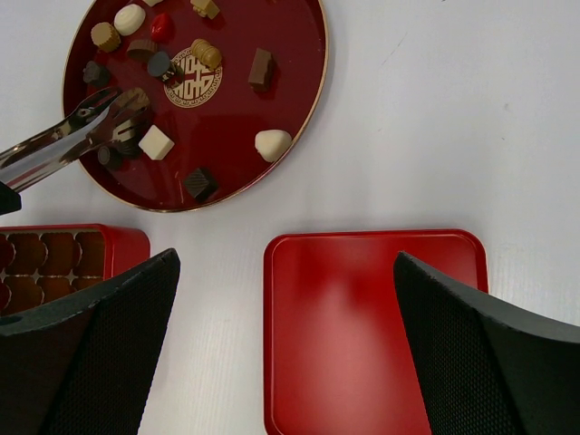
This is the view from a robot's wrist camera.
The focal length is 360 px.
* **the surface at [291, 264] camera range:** 32.5cm
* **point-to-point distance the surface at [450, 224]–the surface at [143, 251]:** 29.2cm
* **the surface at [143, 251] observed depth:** 35.9cm
